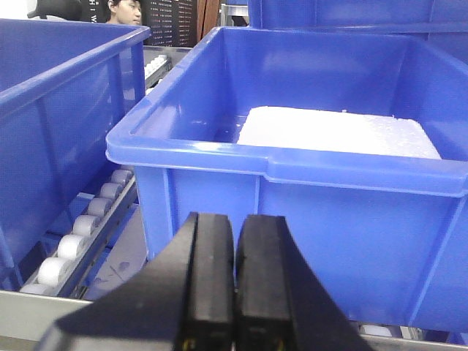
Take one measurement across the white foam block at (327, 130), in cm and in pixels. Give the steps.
Real span ≈ 24.1 cm
Edge pixels: (244, 124), (428, 138)
Span in the image = √((428 − 244)² + (138 − 124)²) = 185 px
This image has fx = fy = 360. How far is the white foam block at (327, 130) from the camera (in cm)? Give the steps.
Distance from the camera = focal length × real span / span in the image = 360 × 24.1 / 185 = 46.9 cm
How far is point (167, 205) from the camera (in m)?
0.276
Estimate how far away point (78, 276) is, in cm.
38.7
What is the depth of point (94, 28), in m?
0.633
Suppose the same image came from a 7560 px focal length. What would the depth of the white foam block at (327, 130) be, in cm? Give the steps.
Distance from the camera = focal length × real span / span in the image = 7560 × 24.1 / 185 = 984.8 cm
